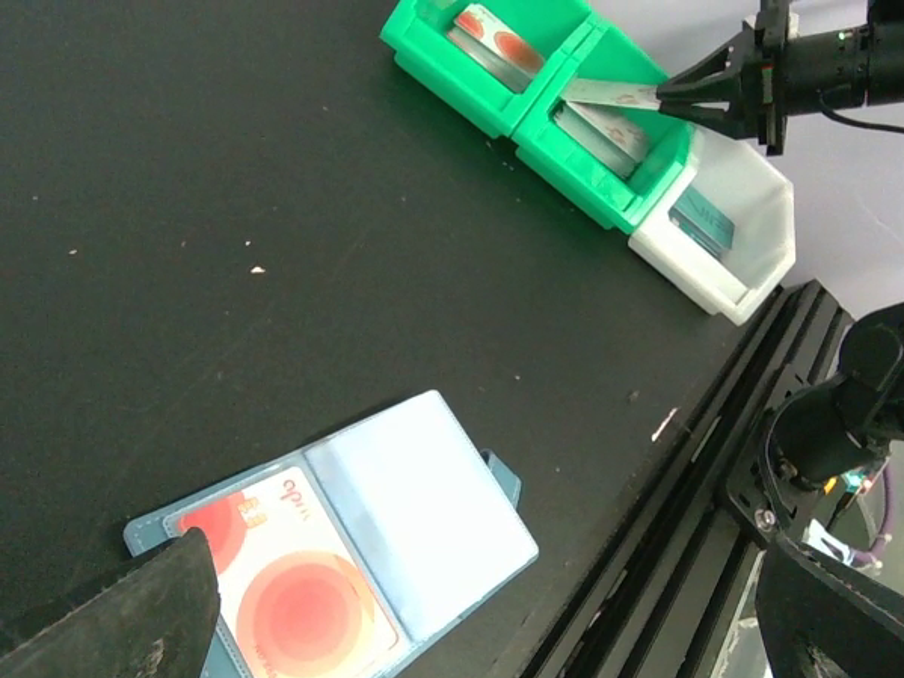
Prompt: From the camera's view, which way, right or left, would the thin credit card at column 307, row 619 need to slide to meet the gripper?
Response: Right.

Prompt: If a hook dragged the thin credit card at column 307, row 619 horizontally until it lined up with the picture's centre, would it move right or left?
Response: Right.

